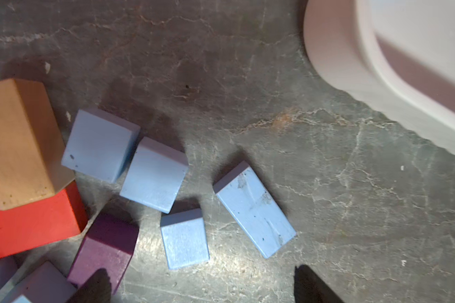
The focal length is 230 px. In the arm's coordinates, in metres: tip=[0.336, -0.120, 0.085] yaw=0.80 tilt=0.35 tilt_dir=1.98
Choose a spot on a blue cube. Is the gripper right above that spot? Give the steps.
Blue cube: at (241, 191)
Where the gripper would land: (189, 210)
Error right in the image ≈ 0.033 m
Error up in the image ≈ 0.013 m
Image right, in the arm's axes = (cos(yaw), sin(yaw)) = (cos(0.80), sin(0.80)) = (0.697, 0.717)
Image up, in the arm's axes = (-sin(yaw), cos(yaw)) = (-0.717, 0.697)
Move = error right × image right + error up × image up = 0.033 × (0.697, 0.717) + 0.013 × (-0.717, 0.697) = (0.014, 0.033) m
New position = tip + move = (0.336, -0.120) + (0.014, 0.033) = (0.350, -0.087) m
Distance to move = √(0.014² + 0.033²) = 0.036 m
Lined up (within 0.02 m)? 0.036 ≥ 0.02, so no
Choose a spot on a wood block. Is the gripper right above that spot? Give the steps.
Wood block: at (5, 110)
Where the gripper would land: (189, 210)
Error right in the image ≈ -0.093 m
Error up in the image ≈ 0.063 m
Image right, in the arm's axes = (cos(yaw), sin(yaw)) = (cos(0.80), sin(0.80)) = (0.697, 0.717)
Image up, in the arm's axes = (-sin(yaw), cos(yaw)) = (-0.717, 0.697)
Move = error right × image right + error up × image up = -0.093 × (0.697, 0.717) + 0.063 × (-0.717, 0.697) = (-0.110, -0.023) m
New position = tip + move = (0.336, -0.120) + (-0.110, -0.023) = (0.226, -0.143) m
Distance to move = √((-0.110)² + (-0.023)²) = 0.112 m
Lined up (within 0.02 m)? 0.112 ≥ 0.02, so no
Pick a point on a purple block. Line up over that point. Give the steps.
Purple block: at (109, 242)
Where the gripper would land: (189, 210)
Error right in the image ≈ -0.049 m
Error up in the image ≈ -0.008 m
Image right, in the arm's axes = (cos(yaw), sin(yaw)) = (cos(0.80), sin(0.80)) = (0.697, 0.717)
Image up, in the arm's axes = (-sin(yaw), cos(yaw)) = (-0.717, 0.697)
Move = error right × image right + error up × image up = -0.049 × (0.697, 0.717) + (-0.008) × (-0.717, 0.697) = (-0.028, -0.041) m
New position = tip + move = (0.336, -0.120) + (-0.028, -0.041) = (0.308, -0.161) m
Distance to move = √((-0.028)² + (-0.041)²) = 0.050 m
Lined up before moving (within 0.02 m)? 0.050 ≥ 0.02, so no
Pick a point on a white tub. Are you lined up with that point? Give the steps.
White tub: at (421, 49)
Where the gripper would land: (189, 210)
Error right in the image ≈ 0.169 m
Error up in the image ≈ 0.103 m
Image right, in the arm's axes = (cos(yaw), sin(yaw)) = (cos(0.80), sin(0.80)) = (0.697, 0.717)
Image up, in the arm's axes = (-sin(yaw), cos(yaw)) = (-0.717, 0.697)
Move = error right × image right + error up × image up = 0.169 × (0.697, 0.717) + 0.103 × (-0.717, 0.697) = (0.044, 0.193) m
New position = tip + move = (0.336, -0.120) + (0.044, 0.193) = (0.380, 0.073) m
Distance to move = √(0.044² + 0.193²) = 0.198 m
Lined up (within 0.02 m)? 0.198 ≥ 0.02, so no
